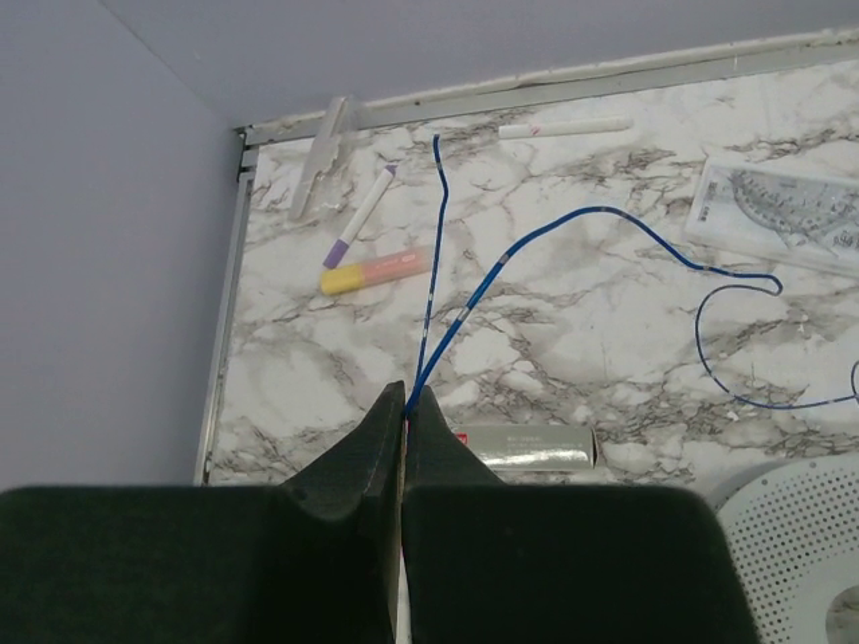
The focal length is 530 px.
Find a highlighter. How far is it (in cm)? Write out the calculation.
Pixel: (410, 262)
Edges: (319, 285), (429, 258)
Apparent size = sqrt((429 - 319)^2 + (285 - 258)^2) = 113 px
True size ≈ 11.0 cm
Distance from the camera = focal length * true size / apparent size = 530 * 11.0 / 113 = 51.6 cm
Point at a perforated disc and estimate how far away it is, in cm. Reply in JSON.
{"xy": [792, 523], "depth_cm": 31.6}
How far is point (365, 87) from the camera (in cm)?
57.0
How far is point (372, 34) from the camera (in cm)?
49.9
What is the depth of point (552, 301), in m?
0.463
